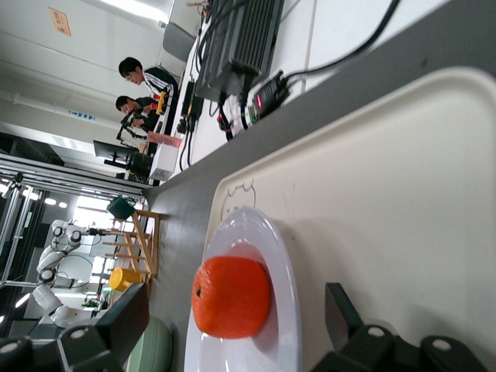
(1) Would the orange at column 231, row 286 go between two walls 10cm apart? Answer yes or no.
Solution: yes
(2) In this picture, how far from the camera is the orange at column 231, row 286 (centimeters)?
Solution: 23.9cm
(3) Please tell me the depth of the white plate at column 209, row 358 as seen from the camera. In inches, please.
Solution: 13.7in
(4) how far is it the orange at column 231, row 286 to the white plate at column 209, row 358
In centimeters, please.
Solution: 16.7cm
